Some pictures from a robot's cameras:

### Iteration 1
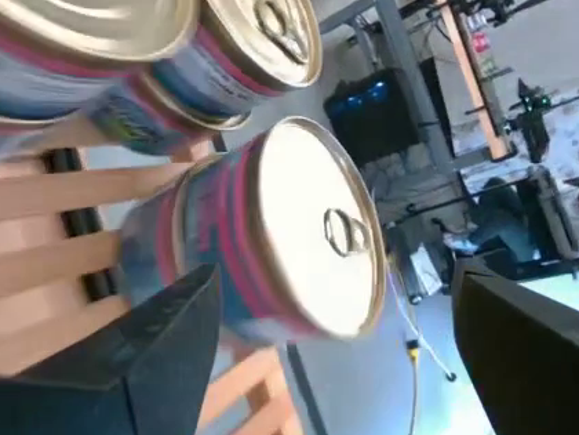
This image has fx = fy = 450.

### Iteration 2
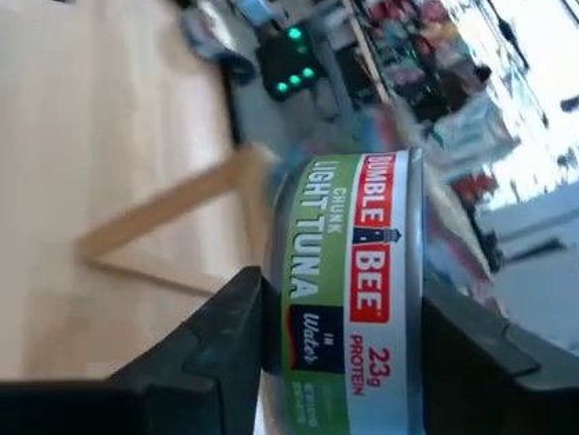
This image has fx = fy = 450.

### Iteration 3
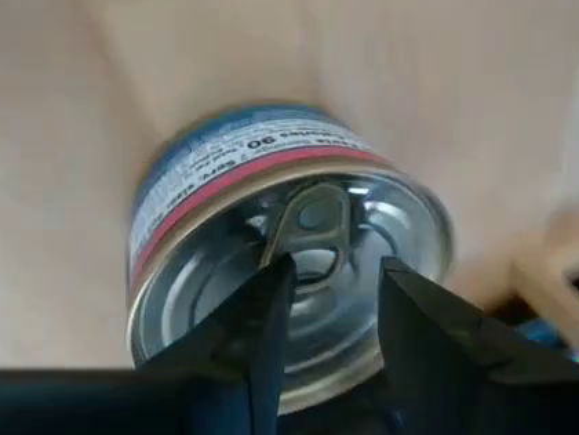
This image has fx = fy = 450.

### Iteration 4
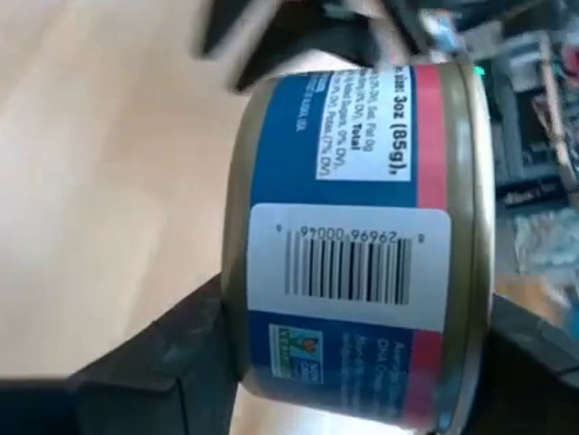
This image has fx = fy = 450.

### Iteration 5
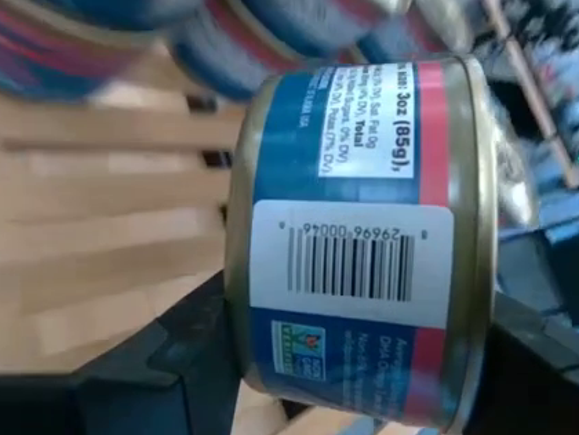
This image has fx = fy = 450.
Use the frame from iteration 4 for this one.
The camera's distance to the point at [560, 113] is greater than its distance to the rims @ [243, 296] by 3.18m.
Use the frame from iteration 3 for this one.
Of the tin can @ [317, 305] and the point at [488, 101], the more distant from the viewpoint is the point at [488, 101].
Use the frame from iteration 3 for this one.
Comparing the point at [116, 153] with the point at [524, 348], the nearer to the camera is the point at [524, 348].
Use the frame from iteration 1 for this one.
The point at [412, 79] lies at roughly 2.61m from the camera.
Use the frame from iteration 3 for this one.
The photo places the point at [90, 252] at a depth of 0.13m.
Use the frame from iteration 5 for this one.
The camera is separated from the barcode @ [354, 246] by 0.07m.
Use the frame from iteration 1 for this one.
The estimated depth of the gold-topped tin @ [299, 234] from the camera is 0.16m.
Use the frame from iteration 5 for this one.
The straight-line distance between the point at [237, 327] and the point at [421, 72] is 0.06m.
